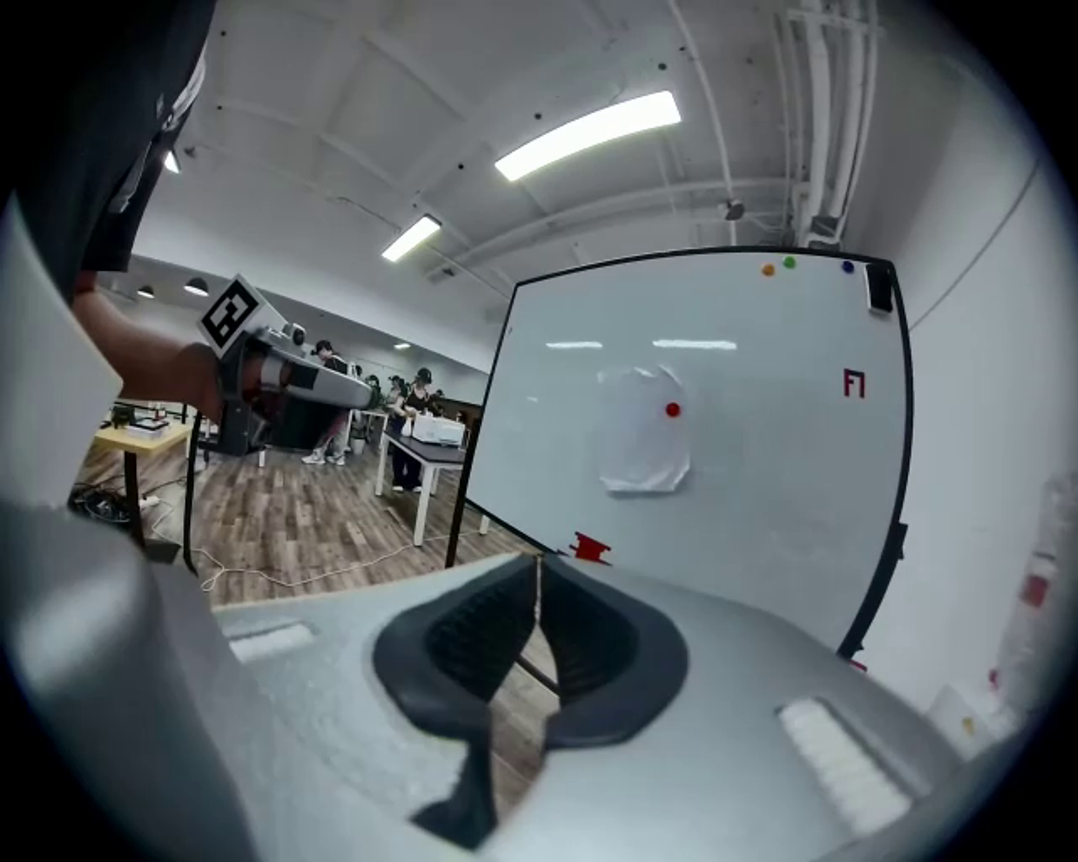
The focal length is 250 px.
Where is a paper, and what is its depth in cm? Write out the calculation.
Location: (644, 441)
Edge pixels: (593, 430), (689, 430)
Span in pixels = 689 - 593 = 96 px
True span ≈ 23.4 cm
Depth = focal length · true span / span in pixels = 250 · 23.4 / 96 = 60.9 cm
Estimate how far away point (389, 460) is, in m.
3.598
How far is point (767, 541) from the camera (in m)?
0.381
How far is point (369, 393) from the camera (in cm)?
21.0
